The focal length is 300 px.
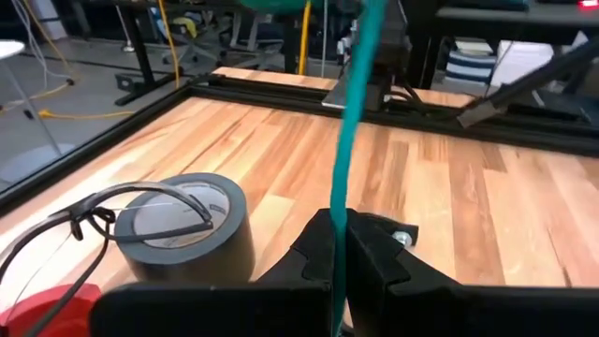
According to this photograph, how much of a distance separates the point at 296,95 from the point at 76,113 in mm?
2606

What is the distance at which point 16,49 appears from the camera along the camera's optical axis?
1.48 m

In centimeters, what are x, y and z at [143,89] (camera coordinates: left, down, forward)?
(143.9, -74.5, 273.1)

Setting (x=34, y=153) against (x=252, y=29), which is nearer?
(x=34, y=153)

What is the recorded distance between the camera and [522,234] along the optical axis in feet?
1.06

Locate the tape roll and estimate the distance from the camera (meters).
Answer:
[236, 239], 0.241 meters

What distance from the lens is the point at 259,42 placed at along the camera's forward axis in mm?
2680

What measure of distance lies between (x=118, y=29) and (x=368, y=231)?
4.98m

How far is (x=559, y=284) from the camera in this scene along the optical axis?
27.6 cm

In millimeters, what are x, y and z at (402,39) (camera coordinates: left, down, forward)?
(-142, -186, 425)

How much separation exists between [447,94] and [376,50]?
0.836 ft

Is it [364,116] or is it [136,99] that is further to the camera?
[136,99]

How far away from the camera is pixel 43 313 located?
20.7cm

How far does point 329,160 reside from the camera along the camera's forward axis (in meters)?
0.44

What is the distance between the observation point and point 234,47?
8.977ft

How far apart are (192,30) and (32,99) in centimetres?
155.5

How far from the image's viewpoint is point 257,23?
8.349 ft

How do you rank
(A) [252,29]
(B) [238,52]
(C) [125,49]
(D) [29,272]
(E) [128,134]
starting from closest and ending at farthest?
(D) [29,272], (E) [128,134], (A) [252,29], (B) [238,52], (C) [125,49]
